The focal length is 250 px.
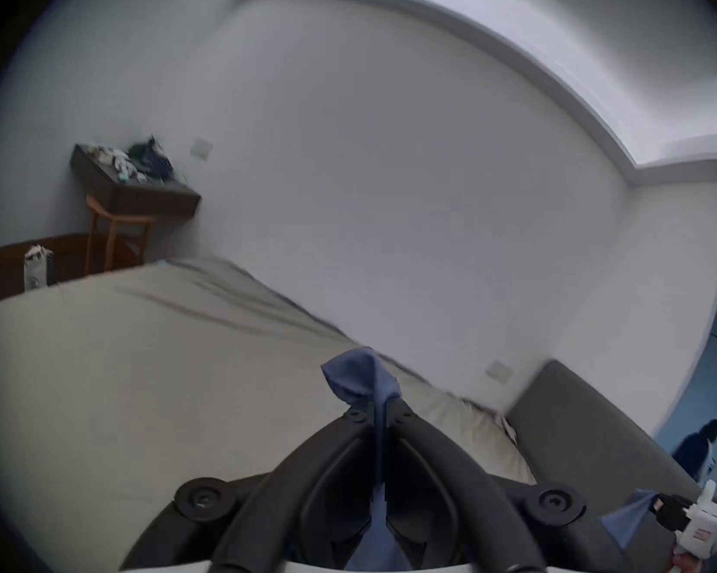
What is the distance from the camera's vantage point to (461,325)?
1.172m

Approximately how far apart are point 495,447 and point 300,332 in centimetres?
110.2

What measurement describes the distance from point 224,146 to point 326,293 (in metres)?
1.104

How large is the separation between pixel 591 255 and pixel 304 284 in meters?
1.660

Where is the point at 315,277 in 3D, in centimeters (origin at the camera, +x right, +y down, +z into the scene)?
(-21.7, -4.6, 124.8)

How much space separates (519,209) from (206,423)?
1.498m

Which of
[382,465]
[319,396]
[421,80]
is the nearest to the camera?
[382,465]

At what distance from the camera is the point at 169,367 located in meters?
0.514

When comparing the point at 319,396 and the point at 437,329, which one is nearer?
the point at 319,396

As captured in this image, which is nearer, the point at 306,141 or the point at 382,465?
the point at 382,465

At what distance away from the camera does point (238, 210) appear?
125.4cm

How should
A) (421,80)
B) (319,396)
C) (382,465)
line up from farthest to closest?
(421,80), (319,396), (382,465)

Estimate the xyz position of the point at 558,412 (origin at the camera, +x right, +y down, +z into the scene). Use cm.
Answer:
(103.7, 66.3, 88.8)

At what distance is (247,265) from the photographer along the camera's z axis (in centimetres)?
129.3

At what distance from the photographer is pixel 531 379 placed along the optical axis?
114.8 centimetres

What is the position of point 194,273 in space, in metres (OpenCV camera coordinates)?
(-0.774, -0.065, 1.010)

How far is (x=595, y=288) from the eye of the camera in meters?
1.011

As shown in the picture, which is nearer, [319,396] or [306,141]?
[319,396]

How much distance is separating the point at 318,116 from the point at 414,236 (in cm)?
83.0

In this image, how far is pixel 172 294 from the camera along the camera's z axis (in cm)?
77.5

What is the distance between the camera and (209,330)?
75.1 cm

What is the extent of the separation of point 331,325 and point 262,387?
63.0 cm

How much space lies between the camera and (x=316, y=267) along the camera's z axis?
123.8 cm
